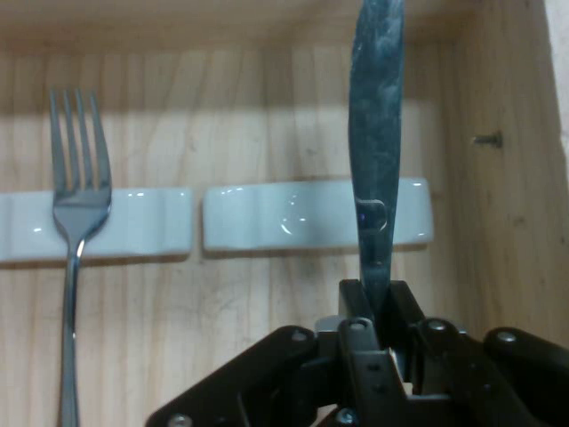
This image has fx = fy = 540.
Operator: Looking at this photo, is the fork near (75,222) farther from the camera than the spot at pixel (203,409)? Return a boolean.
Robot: true
